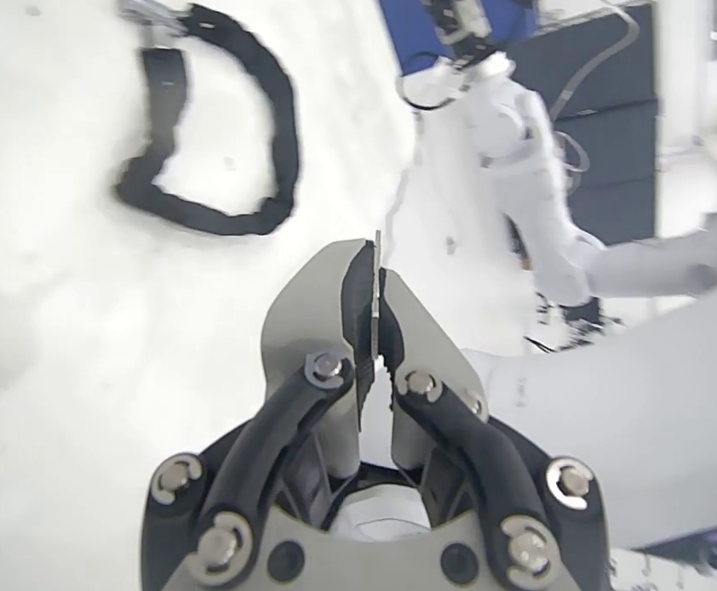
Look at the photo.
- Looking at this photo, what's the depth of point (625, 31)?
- 290.2 cm.
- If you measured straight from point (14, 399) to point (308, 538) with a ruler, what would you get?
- 23.7 cm.
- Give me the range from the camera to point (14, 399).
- 22.0 cm.
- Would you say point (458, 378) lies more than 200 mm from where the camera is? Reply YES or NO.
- NO.
